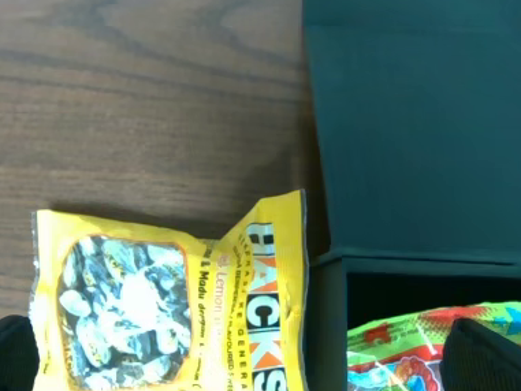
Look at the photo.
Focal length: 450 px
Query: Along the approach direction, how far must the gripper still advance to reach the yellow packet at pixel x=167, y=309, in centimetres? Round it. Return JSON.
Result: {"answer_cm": 10}
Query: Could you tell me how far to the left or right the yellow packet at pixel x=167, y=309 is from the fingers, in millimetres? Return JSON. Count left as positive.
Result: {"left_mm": 35}
